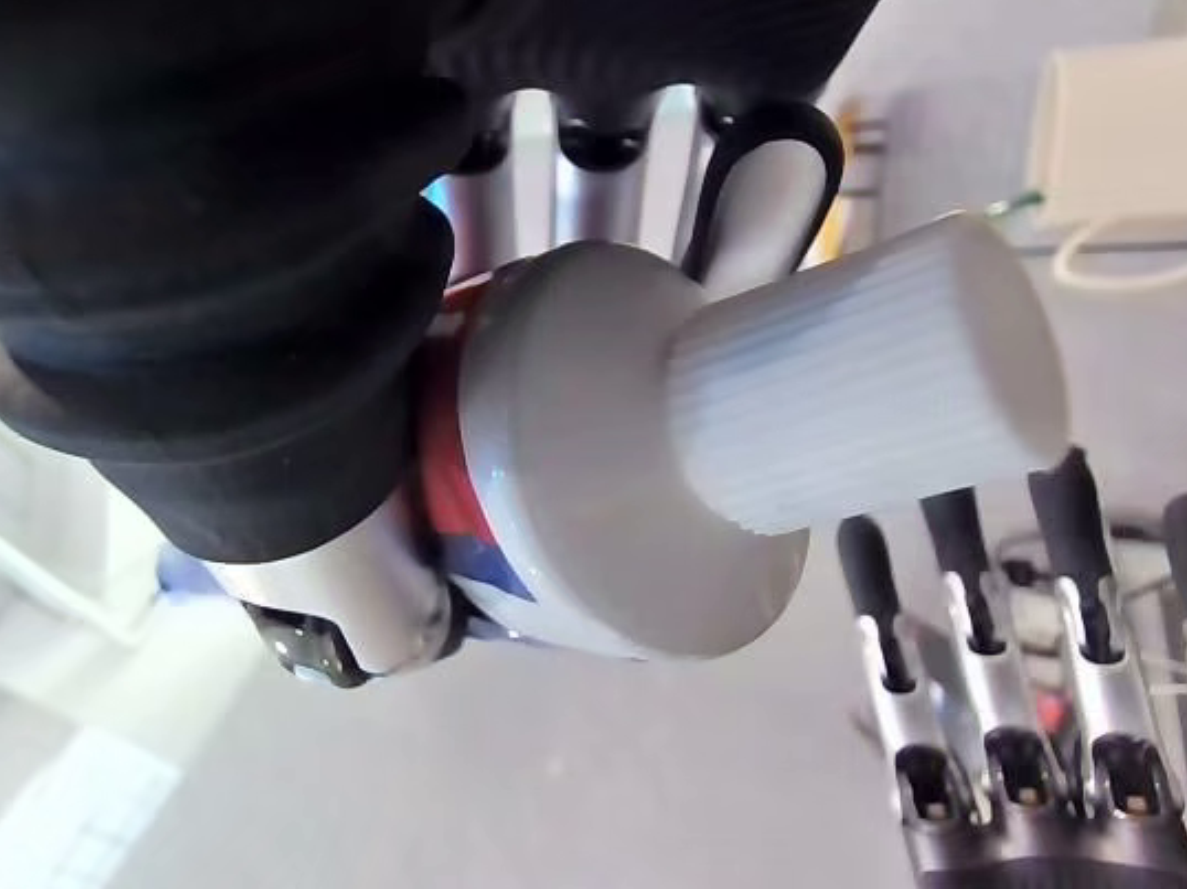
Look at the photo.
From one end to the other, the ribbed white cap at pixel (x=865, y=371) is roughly 0.041 metres.
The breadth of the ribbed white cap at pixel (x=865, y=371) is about 0.026 metres.
